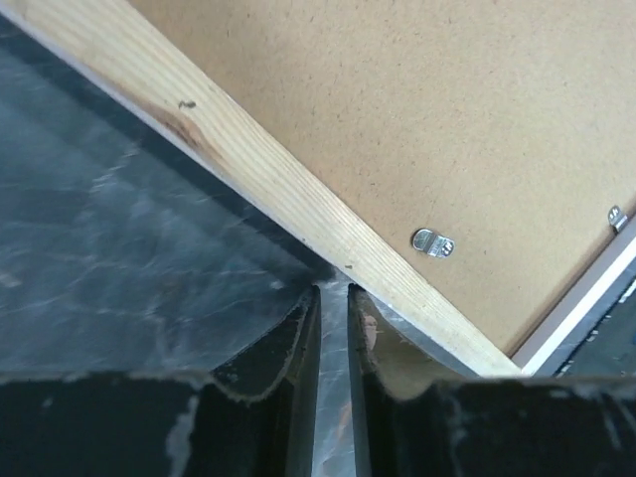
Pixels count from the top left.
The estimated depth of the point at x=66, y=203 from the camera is 4 in.
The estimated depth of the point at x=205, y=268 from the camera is 5 in.
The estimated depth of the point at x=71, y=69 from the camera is 4 in.
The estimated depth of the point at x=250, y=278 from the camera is 5 in.
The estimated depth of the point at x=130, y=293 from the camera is 5 in.
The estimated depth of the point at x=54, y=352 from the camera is 5 in.
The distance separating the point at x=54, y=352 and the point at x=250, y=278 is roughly 2 in.
